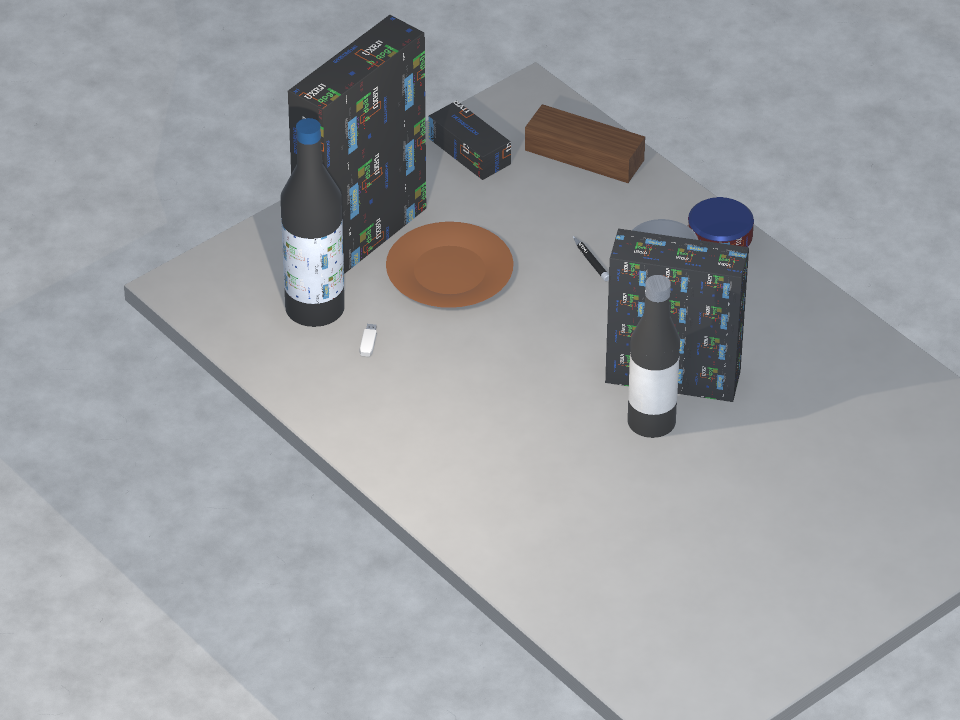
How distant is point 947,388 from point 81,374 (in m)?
1.47

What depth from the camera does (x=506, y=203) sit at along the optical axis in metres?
5.04

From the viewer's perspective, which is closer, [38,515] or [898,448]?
[898,448]

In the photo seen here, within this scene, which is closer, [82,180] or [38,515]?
[38,515]

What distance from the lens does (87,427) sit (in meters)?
5.59

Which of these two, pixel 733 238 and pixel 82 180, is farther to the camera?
pixel 82 180

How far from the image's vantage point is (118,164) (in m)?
6.01

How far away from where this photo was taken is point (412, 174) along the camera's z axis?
4960mm

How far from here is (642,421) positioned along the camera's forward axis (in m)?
4.71

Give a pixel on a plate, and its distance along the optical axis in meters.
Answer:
(449, 264), 4.946 meters

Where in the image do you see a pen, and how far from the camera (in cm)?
[592,259], 494.5 cm

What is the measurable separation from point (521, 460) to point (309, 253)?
376 millimetres

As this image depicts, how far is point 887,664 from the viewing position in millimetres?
5265

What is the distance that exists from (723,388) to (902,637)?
429 millimetres

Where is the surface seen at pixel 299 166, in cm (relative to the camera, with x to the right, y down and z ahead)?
(-22.2, -23.8, 471.7)

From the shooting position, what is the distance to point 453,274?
493.2 centimetres

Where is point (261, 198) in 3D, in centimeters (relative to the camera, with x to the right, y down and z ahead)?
(-33.9, -25.1, 595.8)

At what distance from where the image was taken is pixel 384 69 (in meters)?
4.79

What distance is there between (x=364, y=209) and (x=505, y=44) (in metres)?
1.38
